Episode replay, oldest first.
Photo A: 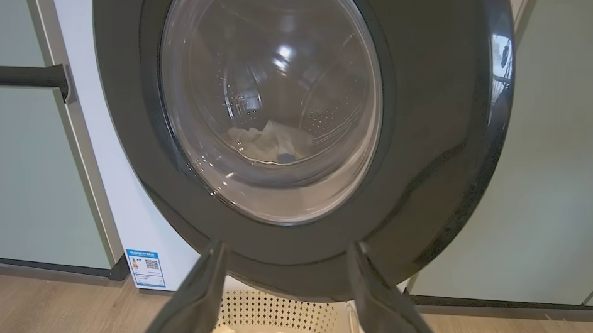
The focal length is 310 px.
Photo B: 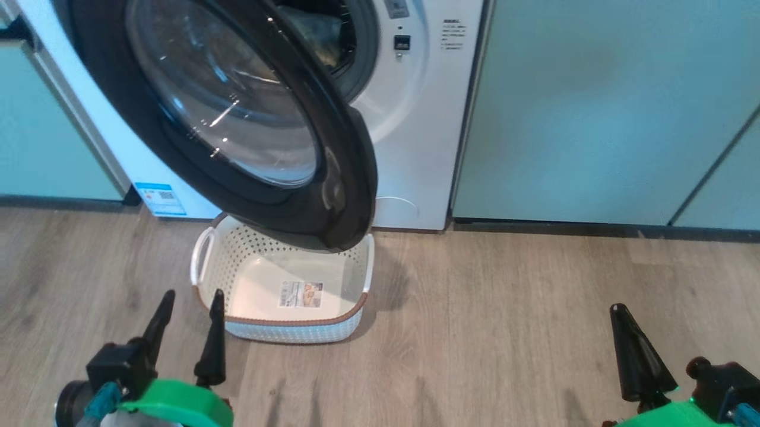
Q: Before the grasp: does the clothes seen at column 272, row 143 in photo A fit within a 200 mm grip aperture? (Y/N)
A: Y
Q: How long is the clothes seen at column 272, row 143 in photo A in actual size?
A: ~131 mm
